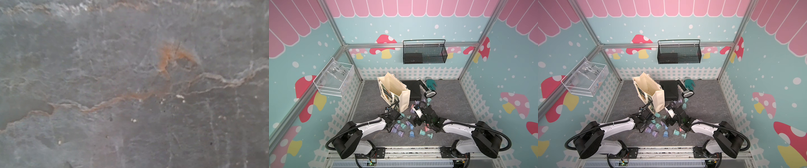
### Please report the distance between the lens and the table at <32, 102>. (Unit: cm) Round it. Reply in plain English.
10 cm, roughly.

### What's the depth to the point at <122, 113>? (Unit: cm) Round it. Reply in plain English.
Roughly 9 cm.

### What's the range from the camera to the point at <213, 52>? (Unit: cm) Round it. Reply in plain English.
The camera is 9 cm from the point at <213, 52>.

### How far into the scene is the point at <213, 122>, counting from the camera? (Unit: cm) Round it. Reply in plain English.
9 cm, roughly.

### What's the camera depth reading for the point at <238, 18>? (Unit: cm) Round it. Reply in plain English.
It's 9 cm away.

